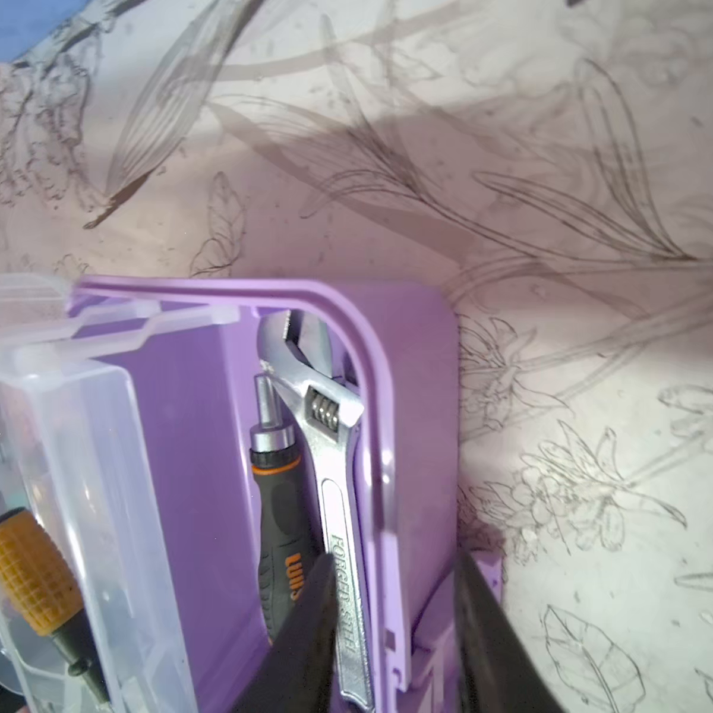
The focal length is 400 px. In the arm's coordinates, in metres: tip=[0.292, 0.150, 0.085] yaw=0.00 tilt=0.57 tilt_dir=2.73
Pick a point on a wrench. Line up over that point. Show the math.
Wrench: pixel (339, 445)
Going straight down, the gripper lands at: (495, 441)
Offset right in the image ≈ -0.042 m
Offset up in the image ≈ 0.007 m
Image right, in the arm's axes = (cos(yaw), sin(yaw)) = (cos(0.00), sin(0.00)) = (1.000, 0.000)
Image up, in the arm's axes = (-sin(yaw), cos(yaw)) = (0.000, 1.000)
Move = offset right × image right + offset up × image up = -0.042 × (1.000, 0.000) + 0.007 × (0.000, 1.000) = (-0.042, 0.007) m
Target = tip + move = (0.292, 0.150) + (-0.042, 0.007) = (0.250, 0.157) m
Length of the move = √((-0.042)² + 0.007²) = 0.043 m
Already lined up (within 0.02 m)? 0.043 ≥ 0.02, so no
